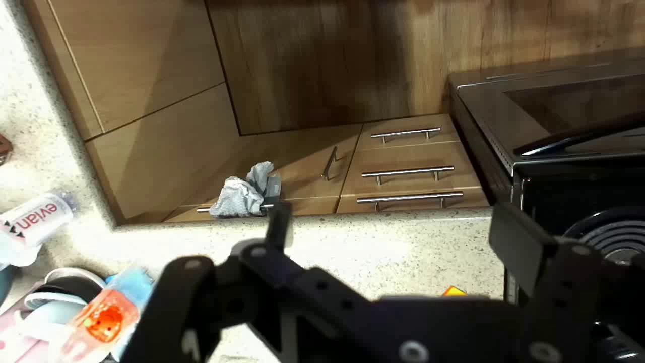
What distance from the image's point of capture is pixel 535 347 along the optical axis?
0.234ft

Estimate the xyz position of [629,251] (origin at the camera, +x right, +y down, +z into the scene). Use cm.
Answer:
(44.5, 10.1, 54.1)

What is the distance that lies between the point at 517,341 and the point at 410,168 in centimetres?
82.3

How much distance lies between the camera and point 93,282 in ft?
2.72

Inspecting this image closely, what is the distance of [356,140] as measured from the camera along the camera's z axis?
3.867 ft

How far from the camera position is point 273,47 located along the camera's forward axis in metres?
1.30

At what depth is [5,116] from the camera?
2.353 feet

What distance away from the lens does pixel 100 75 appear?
81.0 cm

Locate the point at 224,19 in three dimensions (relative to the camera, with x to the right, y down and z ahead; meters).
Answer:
(-0.351, -0.572, 1.296)

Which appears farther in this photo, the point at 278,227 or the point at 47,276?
the point at 47,276

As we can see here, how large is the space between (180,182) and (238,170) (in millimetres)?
164

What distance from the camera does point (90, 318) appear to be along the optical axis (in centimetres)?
59.7

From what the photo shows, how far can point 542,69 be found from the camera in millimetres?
1122

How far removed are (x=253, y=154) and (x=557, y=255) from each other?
1.15 meters

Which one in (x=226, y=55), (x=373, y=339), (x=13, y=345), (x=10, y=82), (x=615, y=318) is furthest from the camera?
(x=226, y=55)

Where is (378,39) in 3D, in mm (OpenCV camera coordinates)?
(174, -471, 1213)

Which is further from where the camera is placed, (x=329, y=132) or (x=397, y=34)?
(x=329, y=132)

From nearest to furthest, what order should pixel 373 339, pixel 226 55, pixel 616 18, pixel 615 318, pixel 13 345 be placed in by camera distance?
1. pixel 373 339
2. pixel 615 318
3. pixel 13 345
4. pixel 616 18
5. pixel 226 55

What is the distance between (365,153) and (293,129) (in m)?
0.45

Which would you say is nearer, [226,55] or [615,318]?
[615,318]

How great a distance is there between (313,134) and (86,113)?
72.8 centimetres

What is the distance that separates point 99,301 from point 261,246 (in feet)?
2.15

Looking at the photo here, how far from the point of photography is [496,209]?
0.514ft
